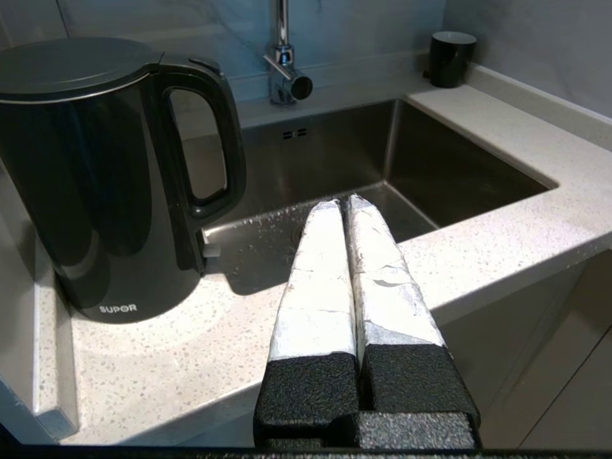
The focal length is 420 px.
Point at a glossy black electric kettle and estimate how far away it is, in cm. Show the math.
Position in the image: (87, 178)
Edges: (26, 210), (234, 98)
Size in pixels = sqrt((234 - 26)**2 + (210 - 98)**2) = 236 px
True size ~ 18.5 cm
Depth = focal length * true size / size in pixels = 420 * 18.5 / 236 = 32.9 cm
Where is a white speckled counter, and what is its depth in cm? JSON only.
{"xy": [164, 356], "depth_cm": 37.7}
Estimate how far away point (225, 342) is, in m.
0.387
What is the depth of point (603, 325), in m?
0.592
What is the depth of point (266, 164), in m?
0.721
